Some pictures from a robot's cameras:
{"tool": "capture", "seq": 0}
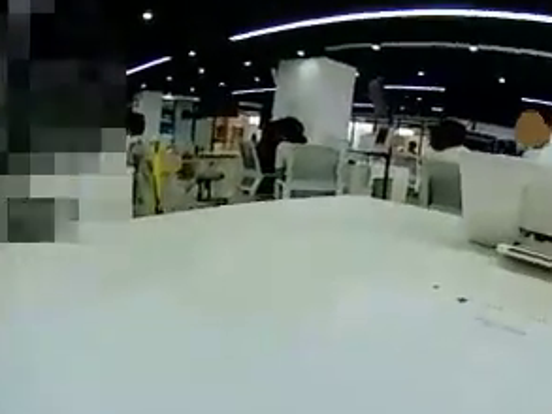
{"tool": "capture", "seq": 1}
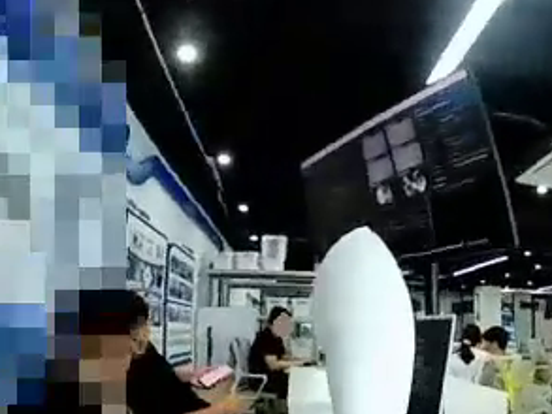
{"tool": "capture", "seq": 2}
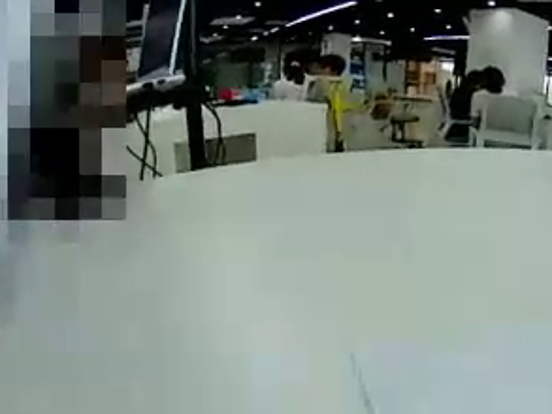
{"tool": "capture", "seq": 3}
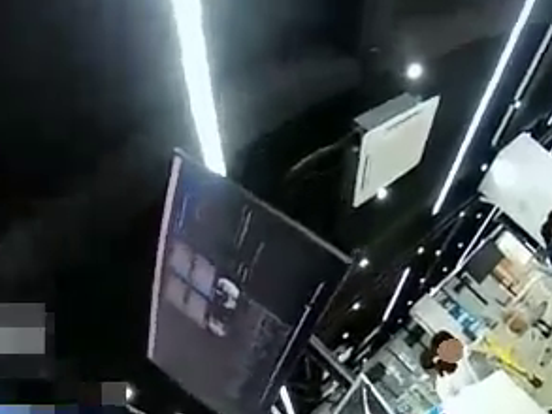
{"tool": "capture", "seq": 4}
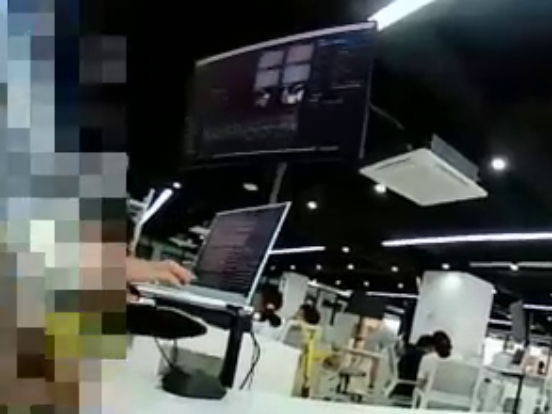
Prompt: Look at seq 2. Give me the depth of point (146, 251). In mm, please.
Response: 307 mm

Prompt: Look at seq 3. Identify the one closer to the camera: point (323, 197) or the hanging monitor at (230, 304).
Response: the hanging monitor at (230, 304)

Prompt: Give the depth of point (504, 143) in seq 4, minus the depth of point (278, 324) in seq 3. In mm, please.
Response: 2424 mm

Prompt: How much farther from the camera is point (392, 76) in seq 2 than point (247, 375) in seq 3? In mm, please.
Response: 4440 mm

